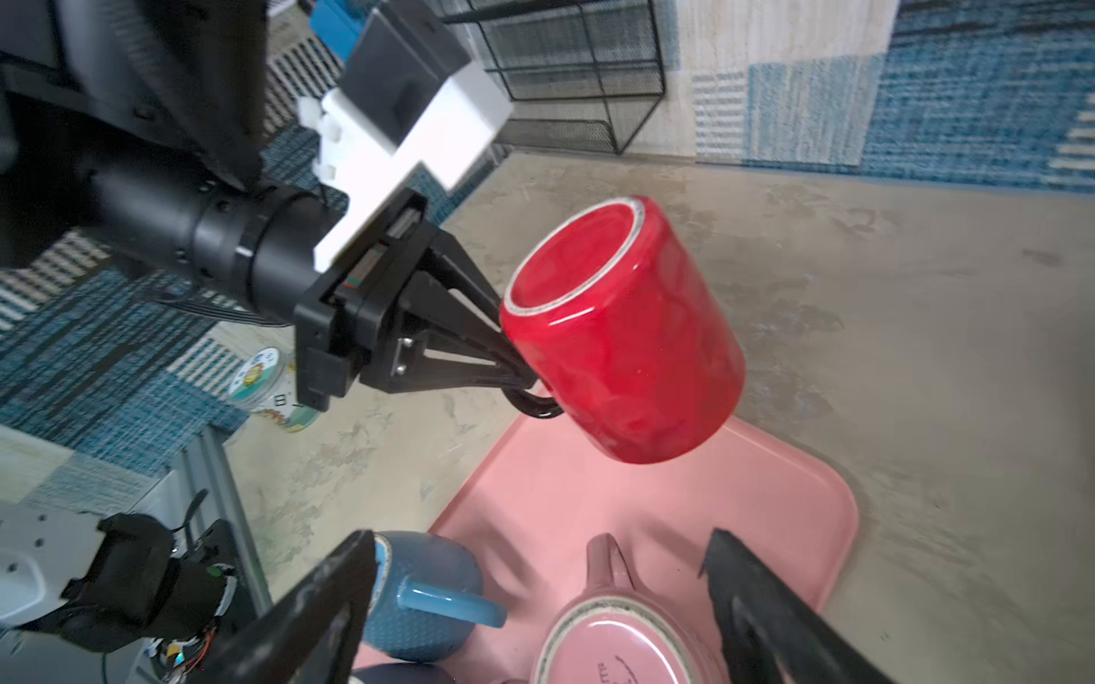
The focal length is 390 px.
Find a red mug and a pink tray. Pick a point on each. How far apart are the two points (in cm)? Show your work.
Red mug: pixel (613, 321), depth ≈ 13.5 cm
Pink tray: pixel (549, 492), depth ≈ 35.3 cm
Offset in the image plane ≈ 13.9 cm
Depth offset = 35.3 - 13.5 = 21.8 cm
Straight-line distance = √(offset in the image plane² + depth offset²) = √(13.9² + 21.8²) = 25.9 cm
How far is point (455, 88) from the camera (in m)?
0.12
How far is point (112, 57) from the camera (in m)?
0.13
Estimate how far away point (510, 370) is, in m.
0.20
